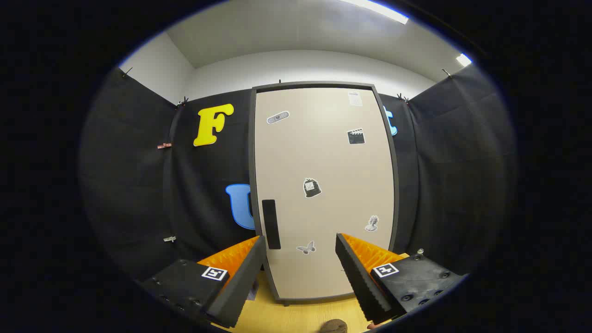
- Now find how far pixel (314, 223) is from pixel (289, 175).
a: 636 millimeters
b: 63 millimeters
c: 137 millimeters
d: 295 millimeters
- c
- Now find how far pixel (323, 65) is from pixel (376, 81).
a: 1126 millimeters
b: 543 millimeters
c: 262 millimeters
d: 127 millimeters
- b
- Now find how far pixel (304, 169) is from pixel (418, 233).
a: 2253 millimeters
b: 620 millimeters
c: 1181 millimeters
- c
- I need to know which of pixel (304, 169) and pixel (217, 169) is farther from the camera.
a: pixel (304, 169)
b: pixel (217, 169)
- b
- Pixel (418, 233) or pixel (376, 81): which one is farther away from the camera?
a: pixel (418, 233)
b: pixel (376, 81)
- b
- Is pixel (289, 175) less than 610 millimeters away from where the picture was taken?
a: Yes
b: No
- a
